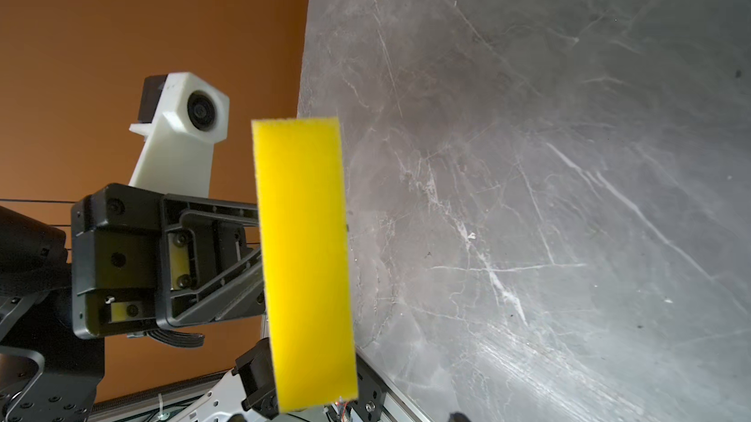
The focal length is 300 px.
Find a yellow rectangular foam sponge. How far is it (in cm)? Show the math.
Pixel: (298, 146)
Opposite edges: (295, 119), (317, 405)
Span in the image = sqrt((317 - 295)^2 + (405 - 119)^2) = 287 px
Real span: about 8.4 cm
Depth = focal length * real span / span in the image = 300 * 8.4 / 287 = 8.8 cm
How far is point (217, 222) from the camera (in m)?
0.174
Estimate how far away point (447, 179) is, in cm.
30.9
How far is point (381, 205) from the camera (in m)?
0.390
